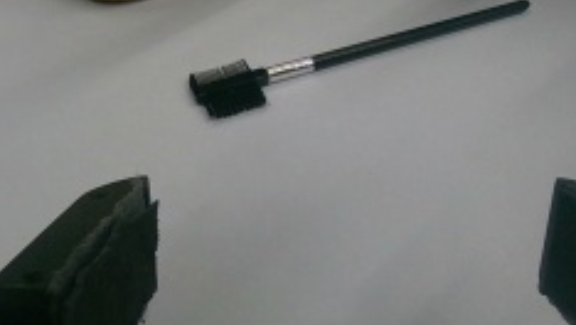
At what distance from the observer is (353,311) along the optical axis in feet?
0.53

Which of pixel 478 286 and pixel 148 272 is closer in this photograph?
pixel 148 272

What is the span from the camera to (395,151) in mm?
200

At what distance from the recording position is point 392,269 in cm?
17.0

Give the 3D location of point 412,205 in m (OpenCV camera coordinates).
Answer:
(0.043, 0.015, 0.185)

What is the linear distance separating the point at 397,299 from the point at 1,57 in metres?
0.19

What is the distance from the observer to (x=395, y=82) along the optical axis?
0.732 feet

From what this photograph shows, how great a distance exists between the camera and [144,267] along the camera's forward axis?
3.59 inches

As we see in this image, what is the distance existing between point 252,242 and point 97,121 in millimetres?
80

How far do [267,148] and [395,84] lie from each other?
6.3 cm

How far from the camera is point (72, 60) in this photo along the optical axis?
22.6 centimetres

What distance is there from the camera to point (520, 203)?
187mm

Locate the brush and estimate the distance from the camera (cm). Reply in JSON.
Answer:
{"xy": [336, 57], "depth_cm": 22.7}

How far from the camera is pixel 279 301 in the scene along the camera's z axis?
6.39 inches

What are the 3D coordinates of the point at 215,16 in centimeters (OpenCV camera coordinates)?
(-3.3, -6.7, 24.7)

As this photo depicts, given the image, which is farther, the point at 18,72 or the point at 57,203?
the point at 18,72

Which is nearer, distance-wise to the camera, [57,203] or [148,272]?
[148,272]

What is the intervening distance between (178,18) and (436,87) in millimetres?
119
